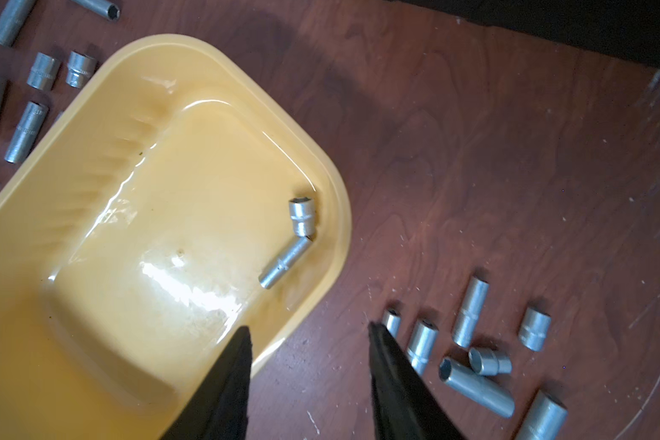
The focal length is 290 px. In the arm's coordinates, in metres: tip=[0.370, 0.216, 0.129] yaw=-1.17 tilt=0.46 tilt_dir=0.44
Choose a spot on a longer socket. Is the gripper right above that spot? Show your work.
Longer socket: pixel (285, 262)
Going straight down, the gripper lands at: (320, 286)
Error right in the picture ≈ -0.025 m
Error up in the picture ≈ -0.003 m
Picture right, in the arm's axes = (cos(yaw), sin(yaw)) = (cos(-1.17), sin(-1.17)) = (0.390, -0.921)
Picture up, in the arm's axes = (-sin(yaw), cos(yaw)) = (0.921, 0.390)
Move = error right * picture right + error up * picture up = -0.025 * (0.390, -0.921) + (-0.003) * (0.921, 0.390) = (-0.013, 0.022) m
New position = tip + move = (0.370, 0.216) + (-0.013, 0.022) = (0.357, 0.238) m
Length of the move = sqrt((-0.013)^2 + 0.022^2) = 0.026 m
Lined up (within 0.02 m)? 0.026 >= 0.02, so no
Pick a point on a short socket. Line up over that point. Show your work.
Short socket: pixel (302, 218)
Going straight down, the gripper lands at: (320, 286)
Error right in the picture ≈ -0.013 m
Error up in the picture ≈ 0.027 m
Picture right, in the arm's axes = (cos(yaw), sin(yaw)) = (cos(-1.17), sin(-1.17)) = (0.390, -0.921)
Picture up, in the arm's axes = (-sin(yaw), cos(yaw)) = (0.921, 0.390)
Move = error right * picture right + error up * picture up = -0.013 * (0.390, -0.921) + 0.027 * (0.921, 0.390) = (0.020, 0.023) m
New position = tip + move = (0.370, 0.216) + (0.020, 0.023) = (0.390, 0.239) m
Length of the move = sqrt(0.020^2 + 0.023^2) = 0.030 m
Lined up before moving (within 0.02 m)? 0.030 >= 0.02, so no
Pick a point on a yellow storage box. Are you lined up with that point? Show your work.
Yellow storage box: pixel (94, 130)
Going straight down, the gripper lands at: (320, 286)
Error right in the picture ≈ -0.138 m
Error up in the picture ≈ 0.078 m
Picture right, in the arm's axes = (cos(yaw), sin(yaw)) = (cos(-1.17), sin(-1.17)) = (0.390, -0.921)
Picture up, in the arm's axes = (-sin(yaw), cos(yaw)) = (0.921, 0.390)
Move = error right * picture right + error up * picture up = -0.138 * (0.390, -0.921) + 0.078 * (0.921, 0.390) = (0.018, 0.158) m
New position = tip + move = (0.370, 0.216) + (0.018, 0.158) = (0.388, 0.374) m
Length of the move = sqrt(0.018^2 + 0.158^2) = 0.159 m
Lined up (within 0.02 m)? 0.159 >= 0.02, so no
